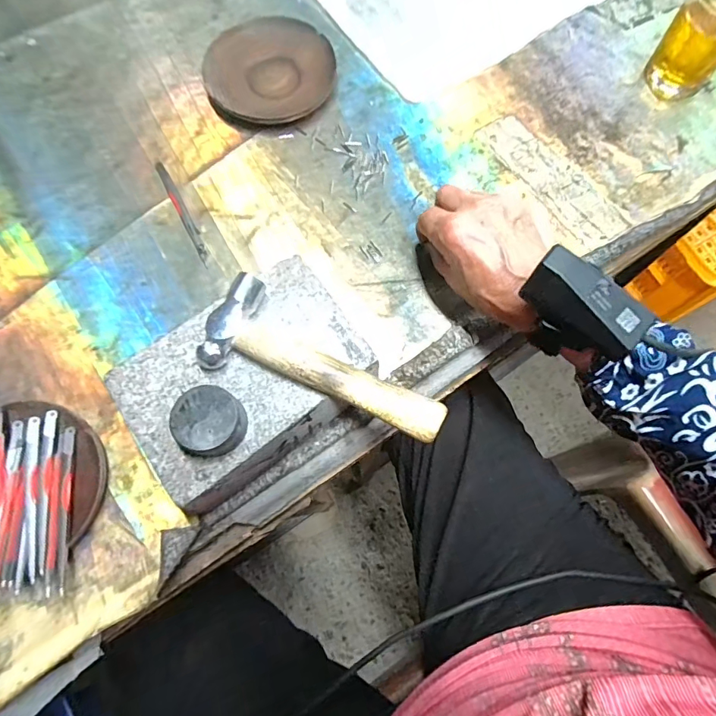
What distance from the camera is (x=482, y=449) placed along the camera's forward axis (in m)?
0.383

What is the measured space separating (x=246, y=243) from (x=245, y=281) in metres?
0.110

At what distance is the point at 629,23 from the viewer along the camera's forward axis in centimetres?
45.8

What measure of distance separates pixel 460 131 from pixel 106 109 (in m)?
0.321

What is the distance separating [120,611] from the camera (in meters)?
0.281

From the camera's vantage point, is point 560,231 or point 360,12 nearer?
point 560,231

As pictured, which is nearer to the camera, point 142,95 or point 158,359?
point 158,359

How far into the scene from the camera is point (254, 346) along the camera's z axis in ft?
0.883

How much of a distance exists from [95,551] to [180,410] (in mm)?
138

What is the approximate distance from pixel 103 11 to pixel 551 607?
0.673 metres

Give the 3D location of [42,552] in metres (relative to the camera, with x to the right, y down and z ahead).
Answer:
(-0.201, 0.125, 0.288)

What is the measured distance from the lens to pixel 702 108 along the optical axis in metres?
0.425

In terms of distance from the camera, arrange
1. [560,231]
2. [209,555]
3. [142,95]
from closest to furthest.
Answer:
1. [209,555]
2. [560,231]
3. [142,95]

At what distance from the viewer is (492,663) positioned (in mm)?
270

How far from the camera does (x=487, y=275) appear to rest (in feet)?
0.964

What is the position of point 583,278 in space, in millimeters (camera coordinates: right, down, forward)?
(123, -42, 241)

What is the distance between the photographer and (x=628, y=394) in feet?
0.895

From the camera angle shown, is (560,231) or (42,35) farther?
(42,35)

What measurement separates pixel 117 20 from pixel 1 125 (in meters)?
0.151

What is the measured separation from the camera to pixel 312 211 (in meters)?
0.390

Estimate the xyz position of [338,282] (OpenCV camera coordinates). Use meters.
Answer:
(-0.015, -0.060, 0.366)

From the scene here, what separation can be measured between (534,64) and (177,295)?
0.395 meters

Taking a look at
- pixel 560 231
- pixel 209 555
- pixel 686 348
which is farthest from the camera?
pixel 560 231
